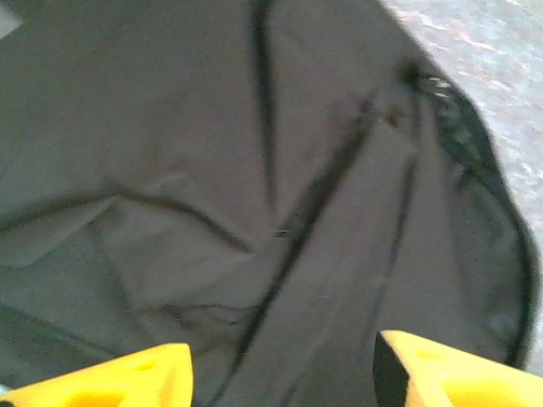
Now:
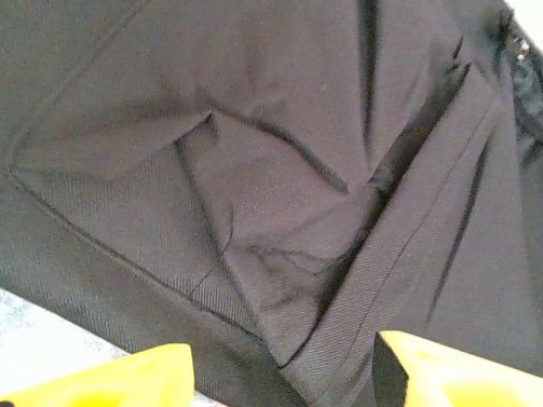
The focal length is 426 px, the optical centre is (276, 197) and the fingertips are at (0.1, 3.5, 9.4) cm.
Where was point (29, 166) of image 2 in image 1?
out of view
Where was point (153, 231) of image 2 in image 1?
[75, 302]
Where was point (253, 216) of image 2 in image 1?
[164, 280]
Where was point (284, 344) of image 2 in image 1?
[205, 389]
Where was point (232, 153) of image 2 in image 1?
[137, 230]
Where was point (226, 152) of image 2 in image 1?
[131, 230]
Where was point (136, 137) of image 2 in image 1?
[49, 226]
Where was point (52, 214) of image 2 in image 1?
out of view
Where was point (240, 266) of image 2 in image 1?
[157, 324]
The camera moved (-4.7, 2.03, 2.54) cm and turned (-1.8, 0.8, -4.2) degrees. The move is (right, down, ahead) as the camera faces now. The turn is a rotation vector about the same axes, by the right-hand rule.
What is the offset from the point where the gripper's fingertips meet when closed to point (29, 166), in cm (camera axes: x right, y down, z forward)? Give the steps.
Match in image 1: out of view, so can't triangulate
Estimated depth ≈ 13.3 cm
Right of the camera = (x - centre x) * depth / focal length = (29 - 276) * 13.3 / 426 = -7.7 cm
Down from the camera = (y - centre y) * depth / focal length = (166 - 197) * 13.3 / 426 = -1.0 cm
Offset = (right, down, depth) - fingertips = (-7.7, -1.0, 13.3) - (0.1, 3.5, 9.4) = (-7.8, -4.5, 3.9) cm
Is that point where the fingertips would close? no
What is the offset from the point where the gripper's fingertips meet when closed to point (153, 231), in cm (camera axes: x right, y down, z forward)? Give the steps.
Match in image 1: (75, 302)
Lens distortion: small
With the camera's turn undone = (75, 302) rotated by (1.8, -0.8, 4.2) degrees = (62, 273)
Disparity in x = 62 - 153 = -91 px
Pixels from centre = 62 - 276 = -214 px
Depth = (focal length * move right - pixels from centre * move ahead) / disparity = (426 * (-4.7) - (-214) * 2.54) / (-91) = (-2002.2 - (-543.56)) / (-91) = -1458.64 / (-91) = 16.0 cm
Right of the camera = (x - centre x) * depth / focal length = (153 - 276) * 16.0 / 426 = -4.6 cm
Down from the camera = (y - centre y) * depth / focal length = (231 - 197) * 16.0 / 426 = 1.3 cm
Offset = (right, down, depth) - fingertips = (-4.6, 1.3, 16.0) - (0.1, 3.5, 9.4) = (-4.7, -2.2, 6.6) cm
Is that point where the fingertips would close? no
